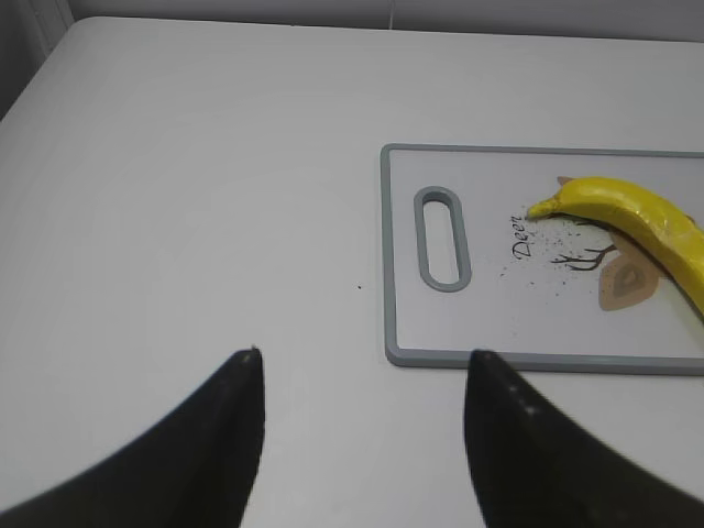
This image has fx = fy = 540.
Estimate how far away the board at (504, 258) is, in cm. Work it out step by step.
Real size ≈ 21.6 cm
Opposite edges: (382, 255), (656, 262)
Size in the image = √((656 - 382)² + (262 - 255)²) = 274 px
Depth = focal length × real size / size in the image = 540 × 21.6 / 274 = 42.6 cm
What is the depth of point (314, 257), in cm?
42.9
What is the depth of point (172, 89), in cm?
56.3
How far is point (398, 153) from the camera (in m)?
0.50
